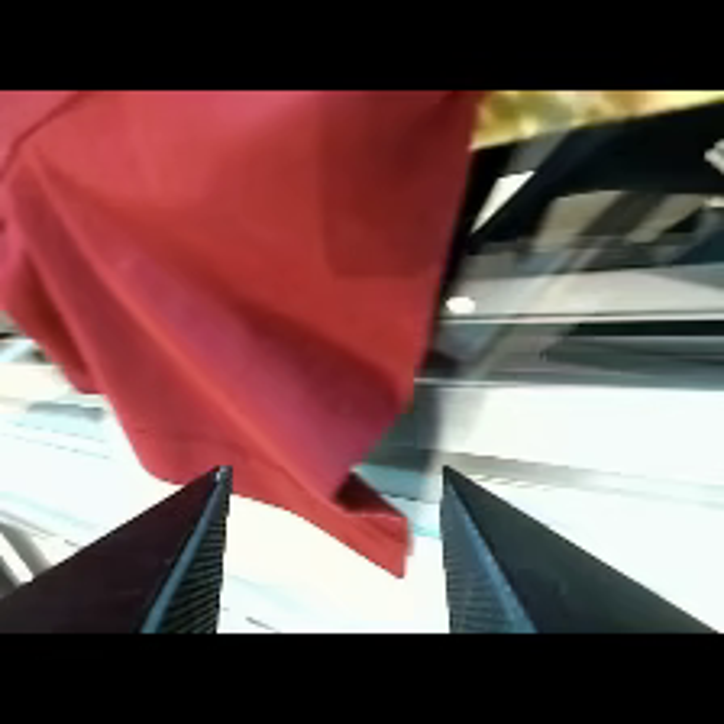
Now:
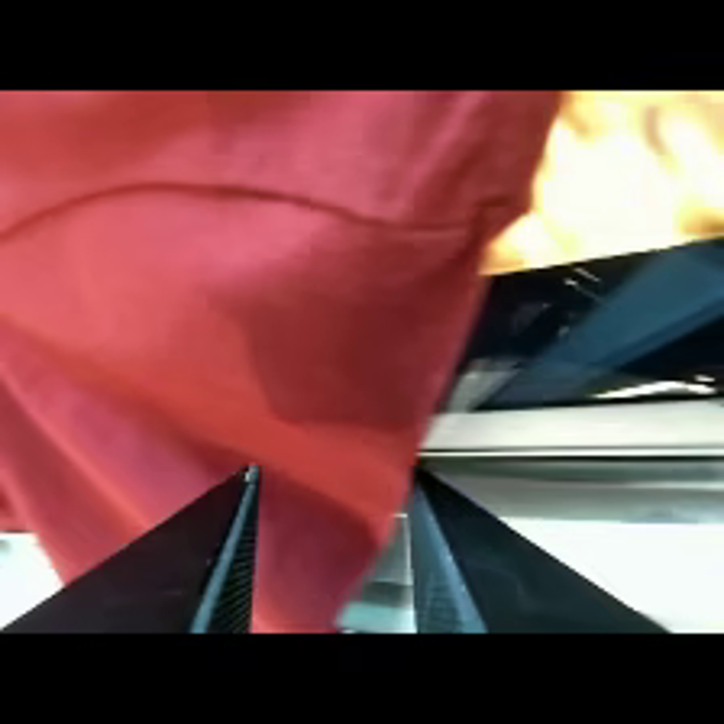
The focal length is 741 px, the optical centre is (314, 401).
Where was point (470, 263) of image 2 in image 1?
[461, 103]
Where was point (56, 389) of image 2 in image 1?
[119, 248]
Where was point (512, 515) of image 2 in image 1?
[529, 383]
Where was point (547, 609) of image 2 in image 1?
on the gripper
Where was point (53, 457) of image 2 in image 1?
[118, 314]
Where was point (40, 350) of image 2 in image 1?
[105, 210]
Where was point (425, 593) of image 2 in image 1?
on the gripper
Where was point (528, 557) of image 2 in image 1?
on the gripper
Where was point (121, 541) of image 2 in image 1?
[176, 395]
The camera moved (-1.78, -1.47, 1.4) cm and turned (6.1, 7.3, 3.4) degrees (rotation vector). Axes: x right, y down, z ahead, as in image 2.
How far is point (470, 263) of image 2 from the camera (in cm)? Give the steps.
Same point in image 1: (461, 103)
Lens distortion: small
Corrected for the turn = (461, 103) rotated by (-6.1, -7.3, -3.4) degrees = (347, 190)
Shift in x = 347 - 470 = -123 px
Pixels from centre = 347 - 314 = 33 px
Depth = (focal length * move right - pixels from centre * move ahead) / shift = (741 * (-1.78) - 33 * 1.4) / (-123) = (-1318.98 - 46.2) / (-123) = -1365.18 / (-123) = 11.1 cm
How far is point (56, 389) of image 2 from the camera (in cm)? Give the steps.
Same point in image 1: (119, 248)
Lens distortion: small
Corrected for the turn = (119, 248) rotated by (-6.1, -7.3, -3.4) degrees = (11, 339)
Shift in y = 339 - 389 = -50 px
Pixels from centre = 339 - 401 = -62 px
Depth = (focal length * move down - pixels from centre * move ahead) / shift = (741 * (-1.47) - (-62) * 1.4) / (-50) = (-1089.27 - (-86.8)) / (-50) = -1002.47 / (-50) = 20.0 cm
